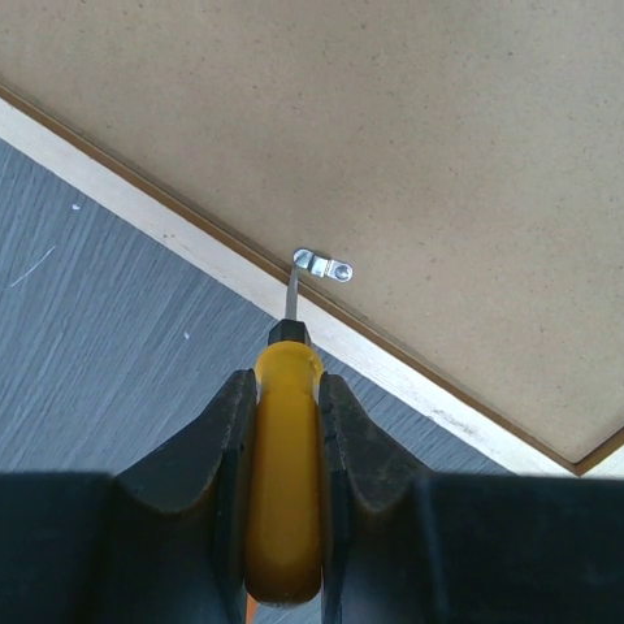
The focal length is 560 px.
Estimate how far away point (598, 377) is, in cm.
21.6
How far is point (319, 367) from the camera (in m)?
0.141
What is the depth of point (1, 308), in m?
0.275
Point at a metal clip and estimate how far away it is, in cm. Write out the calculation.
Pixel: (323, 267)
Edges: (293, 255), (351, 276)
Size in pixels = √((351 - 293)² + (276 - 255)²) = 62 px
True size ≈ 2.4 cm
Distance from the camera = focal length × true size / size in pixels = 560 × 2.4 / 62 = 21.7 cm
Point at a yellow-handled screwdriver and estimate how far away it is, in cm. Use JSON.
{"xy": [284, 494], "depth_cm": 10.2}
